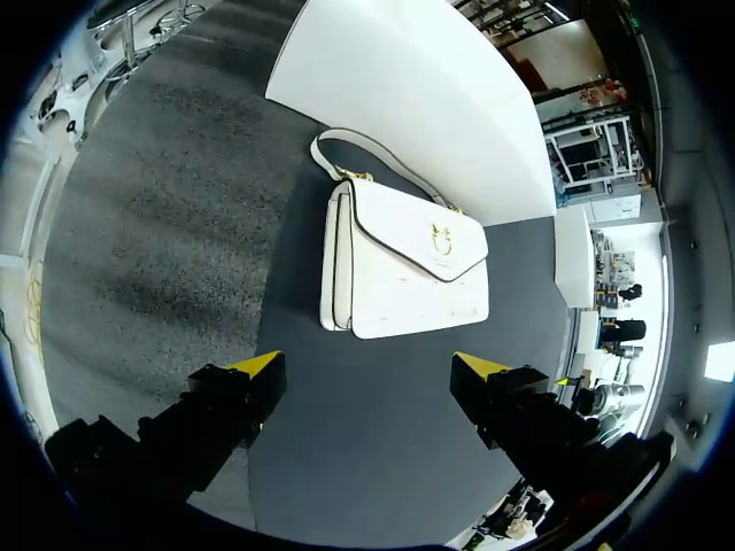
(1) Given 6.7 inches, is the spot at pixel (296, 220) nearer the camera than that?
Solution: No.
(2) Where along the depth axis is the handbag seen at (402, 265), counting from the camera in inches? Leave out the unit.
Solution: 8.0
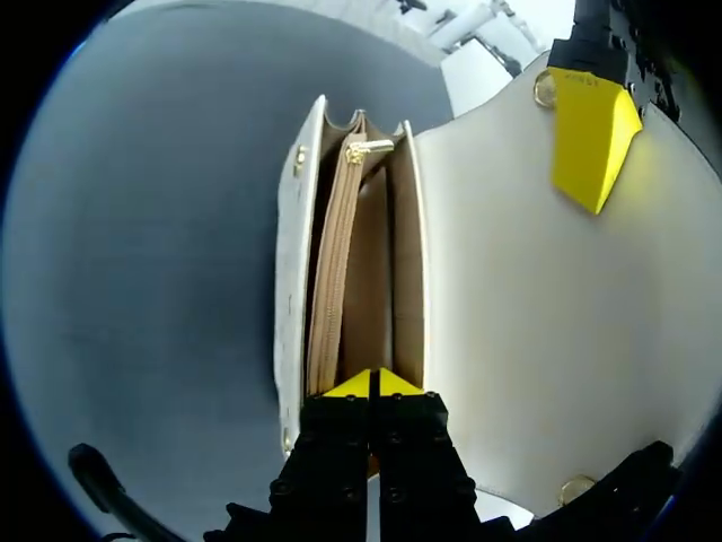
(3) Given 30 inches, is the spot at pixel (460, 97) nearer the camera than that?
Solution: Yes.
(4) Where along the depth axis is the spot at pixel (247, 322), counting from the camera in inches? Leave out the unit.
Solution: 7.2
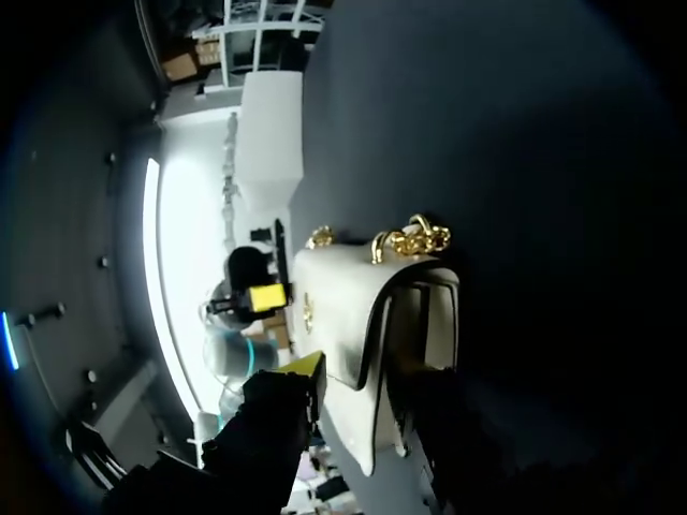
(5) Given 41 inches, is the spot at pixel (295, 134) nearer the camera than that?
Solution: Yes.
(6) Where along the depth axis is the spot at pixel (424, 312), counting from the camera in inches? Leave out the unit.
Solution: 4.2
